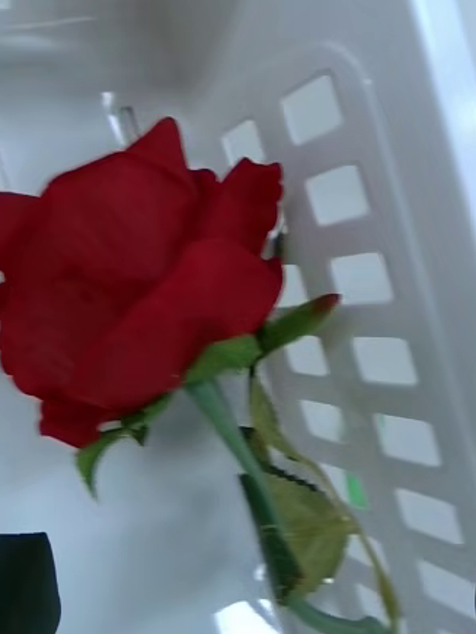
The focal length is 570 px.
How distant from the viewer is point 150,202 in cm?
13.0

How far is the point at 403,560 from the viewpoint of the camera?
188mm

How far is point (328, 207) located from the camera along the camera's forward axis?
156 mm

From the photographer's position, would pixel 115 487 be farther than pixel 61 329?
Yes

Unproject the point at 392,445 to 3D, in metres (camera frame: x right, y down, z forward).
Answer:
(0.045, 0.038, 0.171)

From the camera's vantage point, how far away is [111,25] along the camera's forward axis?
18.0cm

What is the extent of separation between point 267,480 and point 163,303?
0.060 m

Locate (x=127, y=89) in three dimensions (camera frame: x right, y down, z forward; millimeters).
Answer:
(-37, -77, 188)

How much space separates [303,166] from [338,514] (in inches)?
3.88

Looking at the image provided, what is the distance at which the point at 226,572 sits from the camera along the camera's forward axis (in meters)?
0.211

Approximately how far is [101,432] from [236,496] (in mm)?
79

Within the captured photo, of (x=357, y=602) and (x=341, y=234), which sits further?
(x=357, y=602)

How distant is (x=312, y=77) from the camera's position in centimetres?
14.4

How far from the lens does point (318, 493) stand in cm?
16.5

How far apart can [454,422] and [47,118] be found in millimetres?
152

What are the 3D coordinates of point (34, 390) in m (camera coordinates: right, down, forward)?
(-0.049, 0.017, 0.140)

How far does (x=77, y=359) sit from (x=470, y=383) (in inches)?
3.65

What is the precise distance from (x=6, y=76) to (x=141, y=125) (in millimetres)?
44

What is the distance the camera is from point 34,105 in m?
0.179

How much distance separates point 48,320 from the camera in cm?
13.2

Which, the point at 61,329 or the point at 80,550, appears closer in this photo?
the point at 61,329
